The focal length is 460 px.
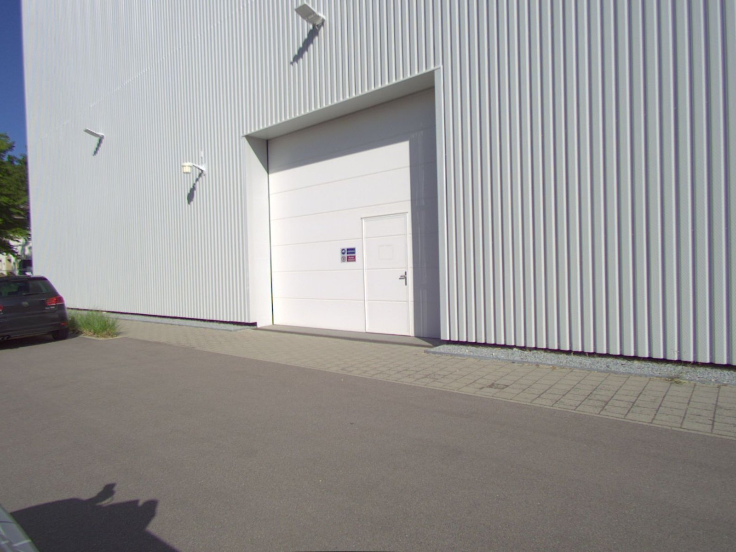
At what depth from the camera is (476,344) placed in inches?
283

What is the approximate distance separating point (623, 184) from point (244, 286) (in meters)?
7.77

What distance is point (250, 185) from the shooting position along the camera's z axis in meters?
10.5

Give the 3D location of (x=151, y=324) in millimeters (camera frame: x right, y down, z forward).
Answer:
(-5940, 1304, 12321)

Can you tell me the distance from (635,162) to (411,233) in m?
3.75

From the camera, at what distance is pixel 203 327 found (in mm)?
10891

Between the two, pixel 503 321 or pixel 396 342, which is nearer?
pixel 503 321

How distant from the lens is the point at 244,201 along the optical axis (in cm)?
1047

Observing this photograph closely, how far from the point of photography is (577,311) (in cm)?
614

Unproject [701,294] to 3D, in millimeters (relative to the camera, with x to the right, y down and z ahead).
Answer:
(3792, 206, 5398)

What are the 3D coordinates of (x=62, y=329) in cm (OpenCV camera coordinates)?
(-674, 115, 985)

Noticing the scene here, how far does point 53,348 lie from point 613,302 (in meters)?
9.95

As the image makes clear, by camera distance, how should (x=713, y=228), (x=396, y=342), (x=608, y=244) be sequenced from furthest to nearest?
(x=396, y=342)
(x=608, y=244)
(x=713, y=228)

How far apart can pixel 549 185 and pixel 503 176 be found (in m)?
0.70

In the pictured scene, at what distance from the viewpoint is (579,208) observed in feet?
19.9

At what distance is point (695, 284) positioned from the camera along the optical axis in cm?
536

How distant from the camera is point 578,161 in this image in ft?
19.9

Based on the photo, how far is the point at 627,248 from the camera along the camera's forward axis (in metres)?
5.78

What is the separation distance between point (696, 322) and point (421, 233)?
13.9 feet

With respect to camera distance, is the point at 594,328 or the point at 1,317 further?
the point at 1,317

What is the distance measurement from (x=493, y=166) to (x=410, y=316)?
3.06 metres

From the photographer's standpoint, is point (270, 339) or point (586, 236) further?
point (270, 339)

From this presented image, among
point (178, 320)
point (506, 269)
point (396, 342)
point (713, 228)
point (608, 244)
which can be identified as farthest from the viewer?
point (178, 320)
